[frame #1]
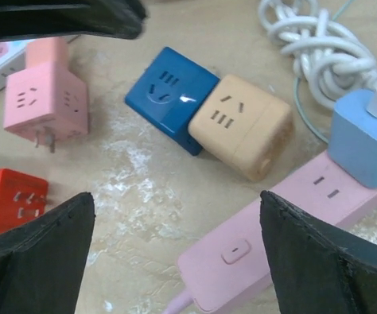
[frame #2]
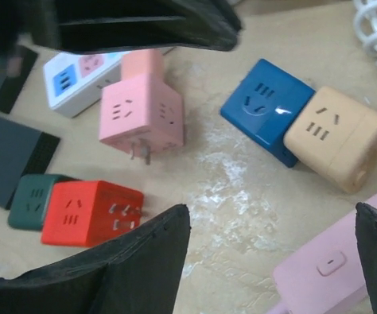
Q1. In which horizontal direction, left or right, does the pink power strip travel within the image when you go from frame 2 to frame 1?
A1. Left

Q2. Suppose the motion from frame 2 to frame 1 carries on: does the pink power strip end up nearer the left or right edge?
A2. Left

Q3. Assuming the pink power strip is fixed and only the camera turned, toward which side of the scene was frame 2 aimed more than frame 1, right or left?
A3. Left

